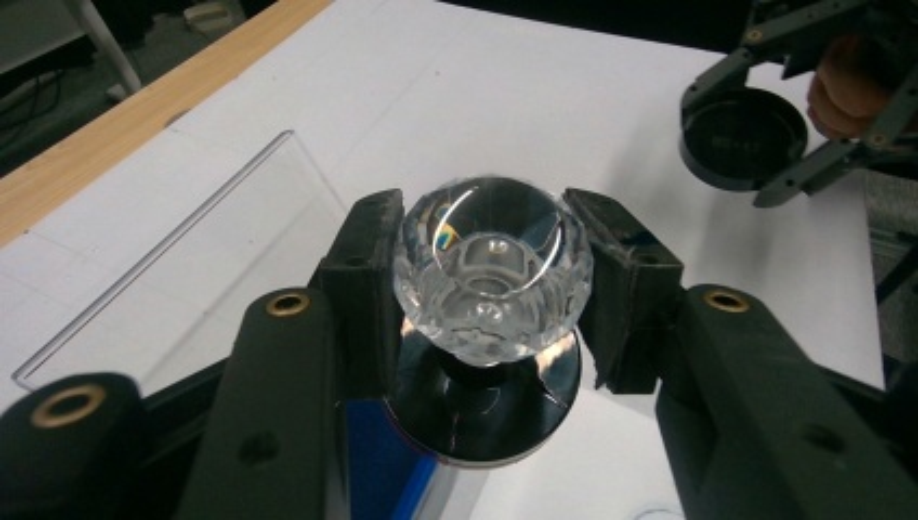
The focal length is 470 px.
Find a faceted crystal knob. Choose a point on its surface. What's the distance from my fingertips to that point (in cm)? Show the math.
Where the fingertips would meet: pixel (480, 240), depth ≈ 10.8 cm
Faceted crystal knob: pixel (501, 276), depth ≈ 9.4 cm
Forward = object depth - fingertip depth = 9.4 - 10.8 = -1.4 cm
Right of the fingertips ≈ 0.4 cm
Down from the fingertips ≈ 0.8 cm
Distance = sqrt(forward^2 + right^2 + down^2) = sqrt((-1.4)^2 + 0.4^2 + 0.8^2) = 1.7 cm
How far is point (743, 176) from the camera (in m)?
0.225
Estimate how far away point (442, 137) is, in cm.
35.9
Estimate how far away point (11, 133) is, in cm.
151.3
